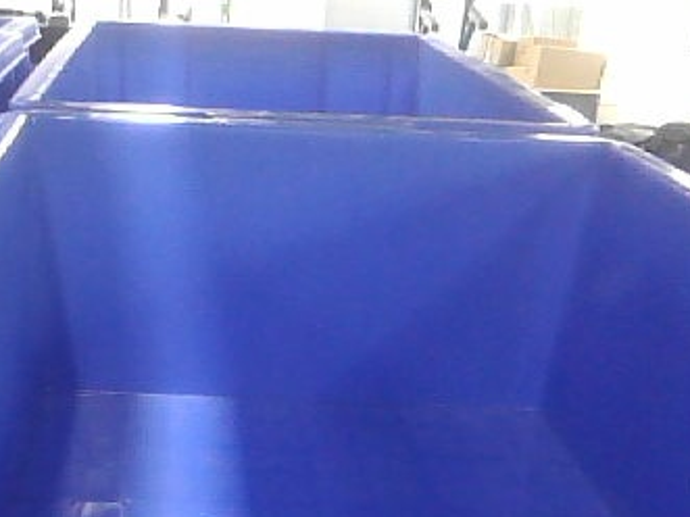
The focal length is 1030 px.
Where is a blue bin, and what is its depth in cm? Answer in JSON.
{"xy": [182, 67], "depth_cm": 99.5}
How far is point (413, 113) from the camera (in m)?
0.99
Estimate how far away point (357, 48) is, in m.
0.99
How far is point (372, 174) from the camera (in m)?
0.58
